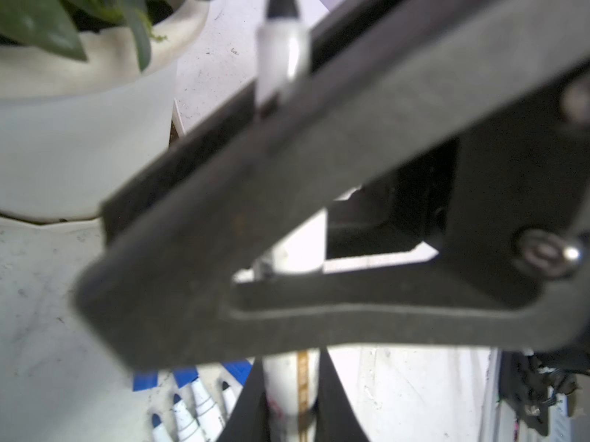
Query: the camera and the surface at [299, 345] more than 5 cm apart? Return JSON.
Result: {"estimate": false}
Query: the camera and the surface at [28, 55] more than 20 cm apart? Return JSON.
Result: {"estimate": false}
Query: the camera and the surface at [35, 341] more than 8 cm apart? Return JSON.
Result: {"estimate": true}
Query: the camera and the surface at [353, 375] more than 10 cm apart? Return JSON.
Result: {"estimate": true}
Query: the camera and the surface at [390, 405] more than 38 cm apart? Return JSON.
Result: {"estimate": false}
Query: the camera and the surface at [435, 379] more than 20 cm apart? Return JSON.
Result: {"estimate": true}
